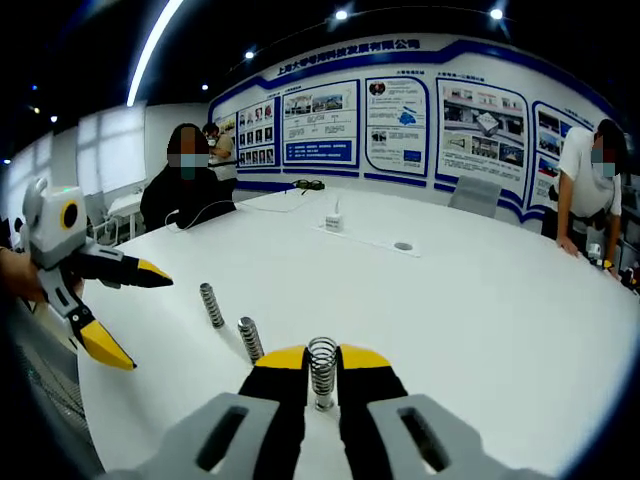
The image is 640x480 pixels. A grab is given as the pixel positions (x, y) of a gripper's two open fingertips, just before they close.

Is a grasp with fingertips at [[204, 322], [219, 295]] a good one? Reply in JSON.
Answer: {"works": true}

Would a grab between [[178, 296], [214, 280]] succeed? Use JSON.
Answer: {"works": false, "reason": "misses"}

